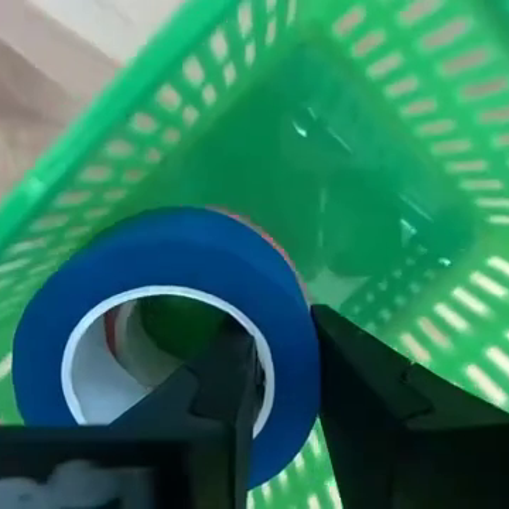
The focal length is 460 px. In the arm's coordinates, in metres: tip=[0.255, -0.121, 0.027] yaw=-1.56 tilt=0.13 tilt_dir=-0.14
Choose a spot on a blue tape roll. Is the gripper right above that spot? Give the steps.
Blue tape roll: pixel (168, 347)
Spot straight below the gripper: (293, 331)
Error right in the image ≈ -0.033 m
Error up in the image ≈ -0.014 m
Image right, in the arm's axes = (cos(yaw), sin(yaw)) = (cos(-1.56), sin(-1.56)) = (0.011, -1.000)
Image up, in the arm's axes = (-sin(yaw), cos(yaw)) = (1.000, 0.011)
Move = error right × image right + error up × image up = -0.033 × (0.011, -1.000) + (-0.014) × (1.000, 0.011) = (-0.014, 0.033) m
Goal = tip + move = (0.255, -0.121) + (-0.014, 0.033) = (0.241, -0.088) m
Distance to move = √((-0.014)² + 0.033²) = 0.036 m
Lined up (within 0.02 m)? 0.036 ≥ 0.02, so no
